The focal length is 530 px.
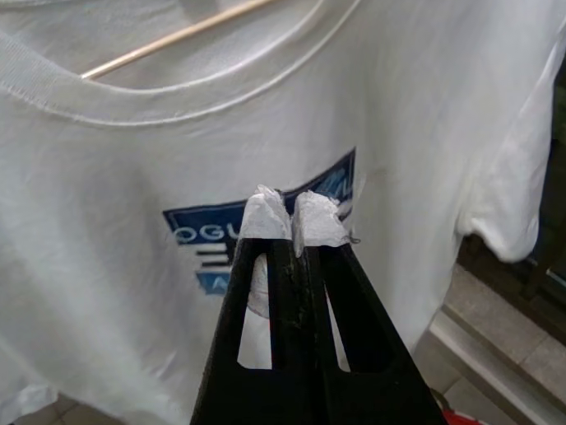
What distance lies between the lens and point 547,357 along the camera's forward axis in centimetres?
100.8

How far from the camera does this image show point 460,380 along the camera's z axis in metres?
1.234

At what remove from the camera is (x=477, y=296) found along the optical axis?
109.9cm

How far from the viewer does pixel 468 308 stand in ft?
3.573
